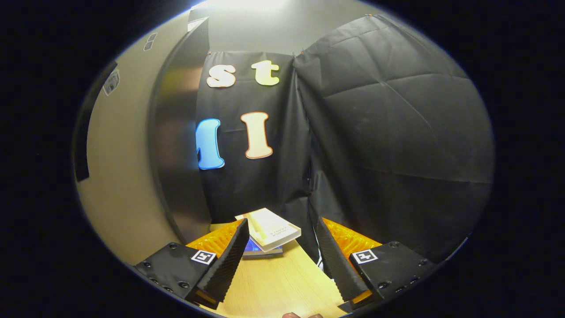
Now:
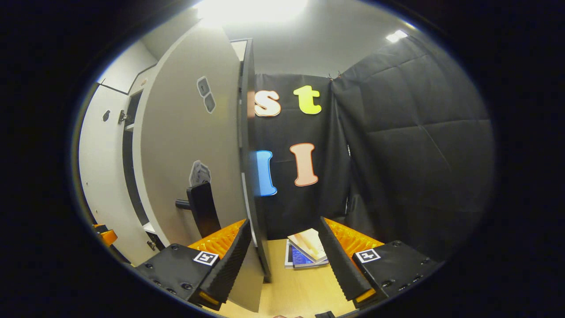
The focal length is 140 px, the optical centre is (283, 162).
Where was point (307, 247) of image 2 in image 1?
[254, 230]
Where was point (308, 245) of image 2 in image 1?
[255, 227]
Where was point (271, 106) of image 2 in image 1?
[226, 78]
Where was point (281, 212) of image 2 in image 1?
[233, 189]
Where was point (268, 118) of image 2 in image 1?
[220, 89]
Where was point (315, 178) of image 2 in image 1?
[269, 150]
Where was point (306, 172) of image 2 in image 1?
[259, 142]
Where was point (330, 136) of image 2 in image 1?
[288, 107]
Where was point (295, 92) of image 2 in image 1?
[253, 65]
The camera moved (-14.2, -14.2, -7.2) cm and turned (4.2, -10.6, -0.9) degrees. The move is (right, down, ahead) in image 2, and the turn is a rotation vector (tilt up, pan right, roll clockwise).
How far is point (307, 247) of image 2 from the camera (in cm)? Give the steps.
In image 1: (254, 230)
Lens distortion: too large to triangulate
Depth ≈ 56.6 cm
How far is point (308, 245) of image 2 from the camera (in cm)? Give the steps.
In image 1: (255, 227)
Lens distortion: too large to triangulate
Depth ≈ 58.4 cm
